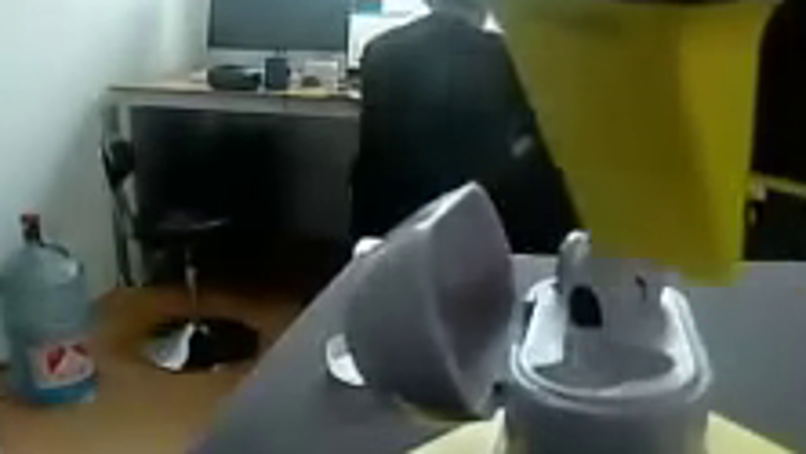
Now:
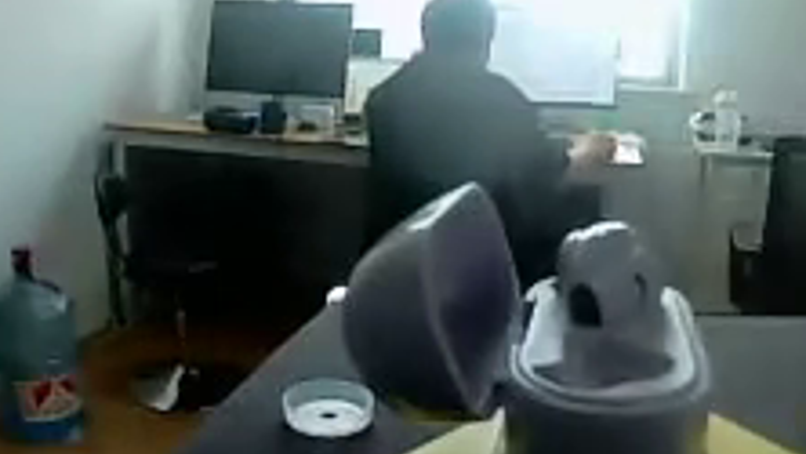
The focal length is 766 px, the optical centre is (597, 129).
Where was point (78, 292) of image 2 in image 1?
[87, 255]
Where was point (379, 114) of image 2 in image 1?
[379, 72]
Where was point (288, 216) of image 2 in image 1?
[293, 170]
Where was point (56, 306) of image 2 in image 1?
[67, 271]
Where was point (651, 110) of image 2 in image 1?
hidden
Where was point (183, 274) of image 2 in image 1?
[192, 232]
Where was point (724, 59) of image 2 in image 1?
hidden
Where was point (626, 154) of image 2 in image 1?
hidden
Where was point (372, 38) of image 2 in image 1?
out of view
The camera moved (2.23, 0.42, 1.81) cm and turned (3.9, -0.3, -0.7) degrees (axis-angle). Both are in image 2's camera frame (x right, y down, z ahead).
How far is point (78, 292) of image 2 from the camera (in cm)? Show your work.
In image 1: (87, 255)
Lens distortion: too large to triangulate
Depth by eye ≈ 201.2 cm
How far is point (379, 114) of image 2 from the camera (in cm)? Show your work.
In image 1: (379, 72)
Lens distortion: small
Without the rotation = (379, 72) rotated by (-3.9, 0.3, 0.7) degrees = (384, 122)
Parallax in y = 122 - 114 = 8 px, too small to triangulate
Depth by eye ≈ 173.6 cm
